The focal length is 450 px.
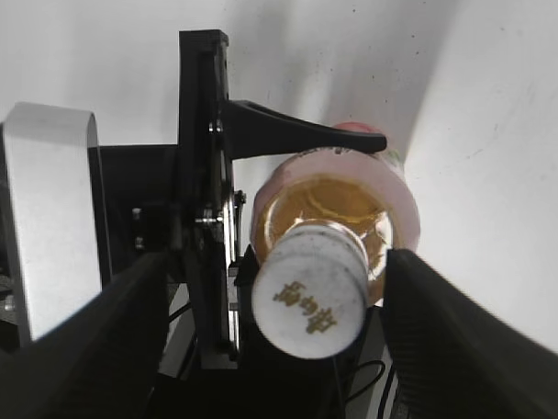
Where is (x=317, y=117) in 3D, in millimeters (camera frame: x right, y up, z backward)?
(25, 61, -297)

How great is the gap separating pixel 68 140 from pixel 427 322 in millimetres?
100

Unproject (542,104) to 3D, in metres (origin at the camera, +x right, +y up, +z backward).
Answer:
(0.158, 0.063, -0.269)

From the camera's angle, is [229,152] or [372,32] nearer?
[229,152]

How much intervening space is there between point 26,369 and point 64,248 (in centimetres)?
6.2

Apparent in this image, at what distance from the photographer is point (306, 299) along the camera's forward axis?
0.353ft

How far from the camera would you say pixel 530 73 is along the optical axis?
0.872 feet

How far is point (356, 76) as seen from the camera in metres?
0.283

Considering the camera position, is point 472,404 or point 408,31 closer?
point 472,404

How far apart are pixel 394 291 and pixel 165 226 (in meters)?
0.094

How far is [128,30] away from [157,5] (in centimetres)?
2.8

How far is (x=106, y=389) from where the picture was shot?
0.081 m

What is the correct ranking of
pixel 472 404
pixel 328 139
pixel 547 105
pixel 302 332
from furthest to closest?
pixel 547 105
pixel 328 139
pixel 302 332
pixel 472 404

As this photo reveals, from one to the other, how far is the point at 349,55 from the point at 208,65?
124 mm

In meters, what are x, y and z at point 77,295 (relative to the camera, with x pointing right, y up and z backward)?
(-0.058, -0.024, -0.131)

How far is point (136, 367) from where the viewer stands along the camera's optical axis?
0.097 m

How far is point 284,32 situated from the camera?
0.935 ft

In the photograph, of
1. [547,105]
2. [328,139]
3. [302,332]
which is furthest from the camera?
[547,105]

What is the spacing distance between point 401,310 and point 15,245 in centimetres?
10.4

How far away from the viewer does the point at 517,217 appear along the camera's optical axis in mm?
294

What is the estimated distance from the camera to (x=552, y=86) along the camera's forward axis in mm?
264

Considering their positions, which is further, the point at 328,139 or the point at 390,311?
the point at 328,139

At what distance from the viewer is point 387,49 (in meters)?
0.274
